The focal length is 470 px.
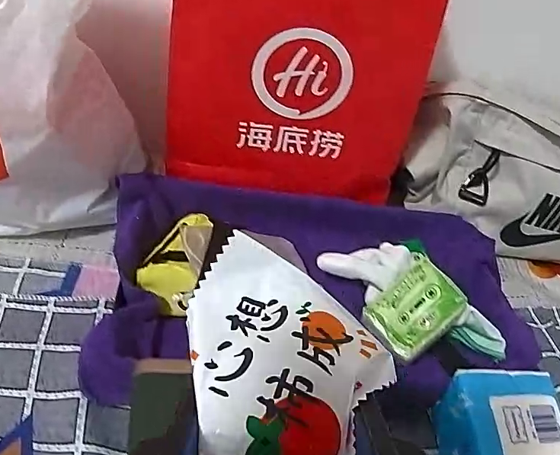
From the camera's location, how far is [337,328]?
119 millimetres

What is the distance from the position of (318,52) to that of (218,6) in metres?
0.09

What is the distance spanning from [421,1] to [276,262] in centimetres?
32.2

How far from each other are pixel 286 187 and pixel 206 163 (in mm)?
80

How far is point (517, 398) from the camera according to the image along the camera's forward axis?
0.28 m

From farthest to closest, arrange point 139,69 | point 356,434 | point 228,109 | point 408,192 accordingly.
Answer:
point 408,192 > point 139,69 > point 228,109 > point 356,434

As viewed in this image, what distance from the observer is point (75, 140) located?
33.7cm

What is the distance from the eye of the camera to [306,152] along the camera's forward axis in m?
0.43

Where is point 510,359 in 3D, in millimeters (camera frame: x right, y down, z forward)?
(195, 107, 351)

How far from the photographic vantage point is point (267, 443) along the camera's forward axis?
0.10 meters

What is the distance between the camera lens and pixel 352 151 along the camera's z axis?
43.7 centimetres

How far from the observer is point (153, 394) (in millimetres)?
238

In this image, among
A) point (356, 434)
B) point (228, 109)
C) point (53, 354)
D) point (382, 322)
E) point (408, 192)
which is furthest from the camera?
point (408, 192)

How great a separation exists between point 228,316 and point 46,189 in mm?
298

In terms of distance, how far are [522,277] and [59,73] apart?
50.6 centimetres

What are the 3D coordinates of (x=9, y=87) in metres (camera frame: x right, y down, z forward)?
(-0.184, -0.102, 0.276)

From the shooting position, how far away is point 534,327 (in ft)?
1.37

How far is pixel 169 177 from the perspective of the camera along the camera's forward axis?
1.418ft

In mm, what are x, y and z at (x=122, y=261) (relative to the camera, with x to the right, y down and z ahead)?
(-119, 24, 340)

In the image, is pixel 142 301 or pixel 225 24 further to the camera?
pixel 225 24

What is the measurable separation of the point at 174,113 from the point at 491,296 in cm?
33.5

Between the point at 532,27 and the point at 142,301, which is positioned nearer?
the point at 142,301
